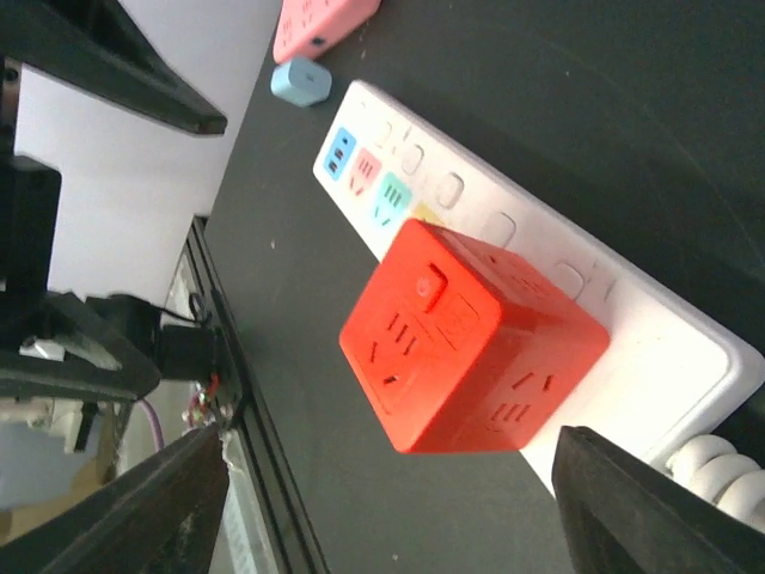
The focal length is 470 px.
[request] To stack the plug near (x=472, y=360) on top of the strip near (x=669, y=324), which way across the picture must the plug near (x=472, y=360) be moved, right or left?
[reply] Right.
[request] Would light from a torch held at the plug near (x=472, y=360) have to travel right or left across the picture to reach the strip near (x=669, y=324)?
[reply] Right.
